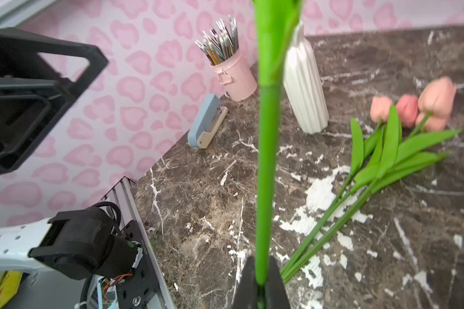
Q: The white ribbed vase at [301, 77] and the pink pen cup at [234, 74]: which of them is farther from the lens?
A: Looks like the pink pen cup.
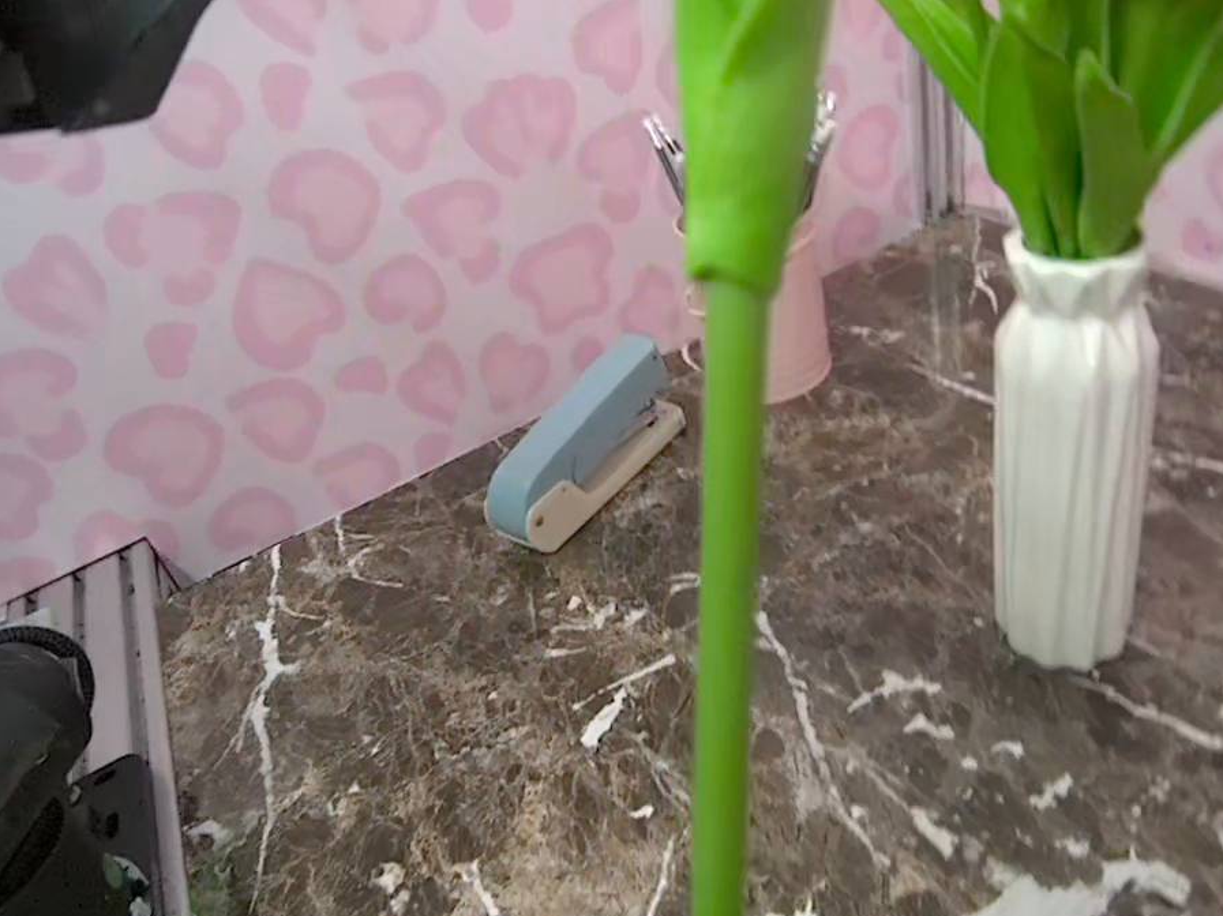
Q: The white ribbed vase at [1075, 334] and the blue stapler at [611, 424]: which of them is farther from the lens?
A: Looks like the blue stapler.
